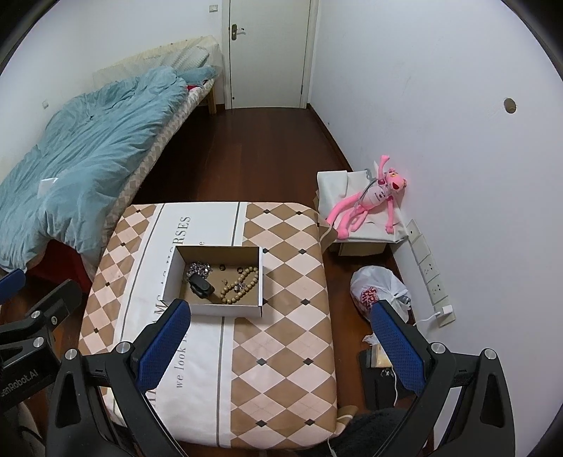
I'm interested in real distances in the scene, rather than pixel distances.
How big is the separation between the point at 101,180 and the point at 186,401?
63.2cm

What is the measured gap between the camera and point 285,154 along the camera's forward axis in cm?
156.0

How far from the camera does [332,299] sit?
2.948 ft

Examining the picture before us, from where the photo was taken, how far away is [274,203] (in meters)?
0.58

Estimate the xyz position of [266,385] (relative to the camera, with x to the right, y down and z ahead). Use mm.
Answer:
(-24, 257, 320)

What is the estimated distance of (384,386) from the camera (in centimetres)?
63.1

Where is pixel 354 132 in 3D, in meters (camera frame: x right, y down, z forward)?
(0.483, -0.685, 1.216)

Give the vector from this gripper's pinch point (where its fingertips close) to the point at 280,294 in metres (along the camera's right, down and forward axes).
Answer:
(0.001, 0.075, 0.302)

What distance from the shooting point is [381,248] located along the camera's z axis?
3.052 ft

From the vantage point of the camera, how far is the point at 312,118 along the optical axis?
6.796 feet

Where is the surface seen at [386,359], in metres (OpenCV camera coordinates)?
(0.401, 0.451, 0.648)

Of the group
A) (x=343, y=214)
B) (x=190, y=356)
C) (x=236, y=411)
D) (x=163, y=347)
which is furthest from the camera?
(x=343, y=214)

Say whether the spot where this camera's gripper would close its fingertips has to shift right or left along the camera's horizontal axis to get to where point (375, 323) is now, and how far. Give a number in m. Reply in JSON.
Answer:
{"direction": "right", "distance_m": 0.050}

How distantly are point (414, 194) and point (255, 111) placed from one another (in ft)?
6.66

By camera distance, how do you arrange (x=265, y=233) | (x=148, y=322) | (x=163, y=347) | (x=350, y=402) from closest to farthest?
(x=163, y=347), (x=148, y=322), (x=265, y=233), (x=350, y=402)

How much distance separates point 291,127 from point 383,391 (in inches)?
83.45

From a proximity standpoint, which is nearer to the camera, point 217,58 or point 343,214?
point 343,214

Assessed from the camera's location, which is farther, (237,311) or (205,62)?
(205,62)

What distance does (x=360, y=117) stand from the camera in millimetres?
1101

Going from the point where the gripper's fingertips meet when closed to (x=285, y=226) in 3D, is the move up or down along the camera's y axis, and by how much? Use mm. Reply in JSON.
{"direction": "up", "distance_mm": 67}

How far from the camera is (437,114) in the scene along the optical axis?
52.0 cm

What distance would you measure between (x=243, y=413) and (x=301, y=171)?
1410 mm

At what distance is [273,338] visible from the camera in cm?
37.5

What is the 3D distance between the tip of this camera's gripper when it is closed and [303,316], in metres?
0.30

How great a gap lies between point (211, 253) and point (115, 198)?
1.451 feet

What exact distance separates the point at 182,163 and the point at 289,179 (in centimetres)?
82.8
